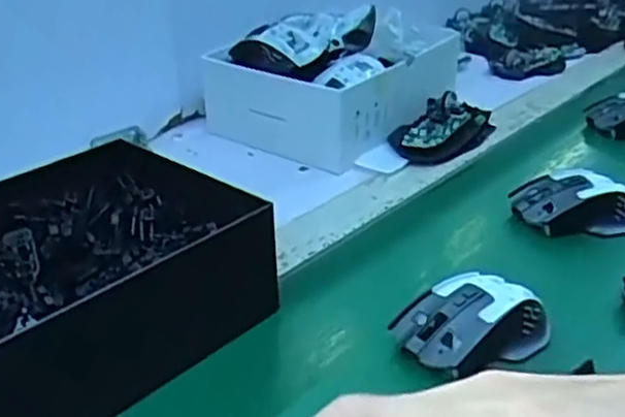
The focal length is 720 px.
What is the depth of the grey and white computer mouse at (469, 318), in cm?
47.9
